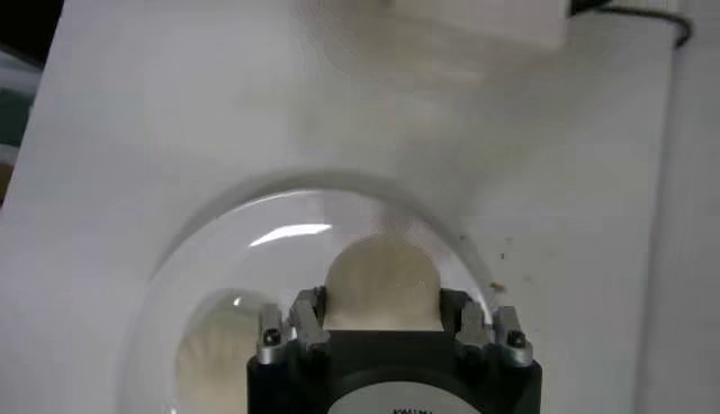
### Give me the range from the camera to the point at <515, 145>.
36.1 centimeters

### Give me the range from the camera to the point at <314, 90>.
34.7 centimeters

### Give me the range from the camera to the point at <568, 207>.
36.0 centimeters

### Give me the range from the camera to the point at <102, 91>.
33.1 centimeters

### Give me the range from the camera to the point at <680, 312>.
34.7 centimeters

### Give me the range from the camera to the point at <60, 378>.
30.6 centimeters

